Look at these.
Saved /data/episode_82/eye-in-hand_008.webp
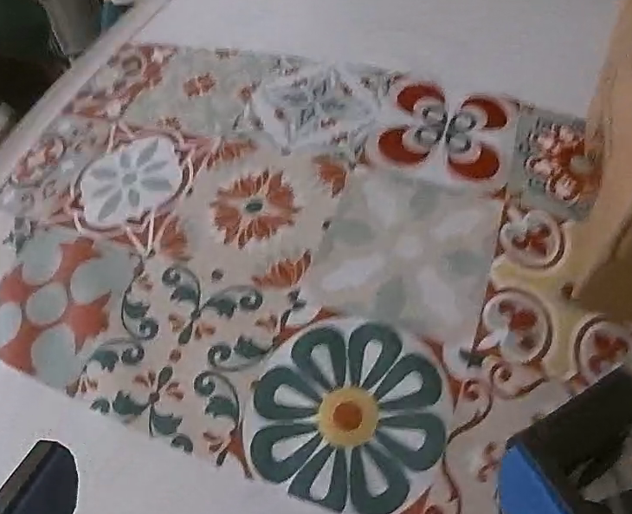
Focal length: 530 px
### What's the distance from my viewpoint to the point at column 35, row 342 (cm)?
I'd estimate 26.9 centimeters.

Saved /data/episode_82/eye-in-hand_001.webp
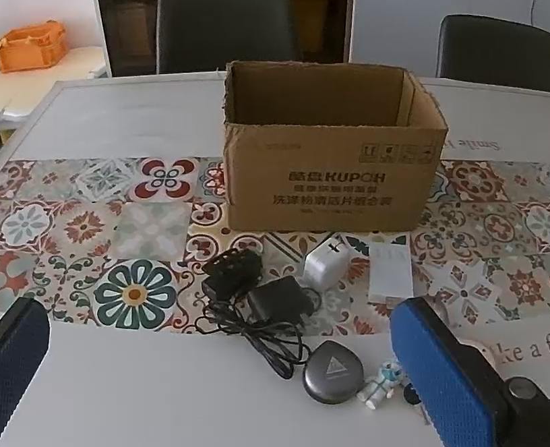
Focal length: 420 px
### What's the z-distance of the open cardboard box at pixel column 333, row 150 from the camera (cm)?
It's about 40.4 centimeters away.

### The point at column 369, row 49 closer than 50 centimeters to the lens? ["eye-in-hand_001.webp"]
no

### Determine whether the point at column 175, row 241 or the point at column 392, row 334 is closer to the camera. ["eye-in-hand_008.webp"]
The point at column 392, row 334.

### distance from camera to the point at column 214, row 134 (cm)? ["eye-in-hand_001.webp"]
Depth: 64.6 centimeters.

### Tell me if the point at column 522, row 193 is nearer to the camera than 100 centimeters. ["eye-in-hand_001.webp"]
yes

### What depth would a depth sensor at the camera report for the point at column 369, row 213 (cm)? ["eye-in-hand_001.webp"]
It's about 47.2 centimeters away.

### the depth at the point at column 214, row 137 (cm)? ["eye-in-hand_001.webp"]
Approximately 64.3 centimeters.

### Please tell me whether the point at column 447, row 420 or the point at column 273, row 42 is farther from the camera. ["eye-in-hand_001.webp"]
The point at column 273, row 42 lies farther out.

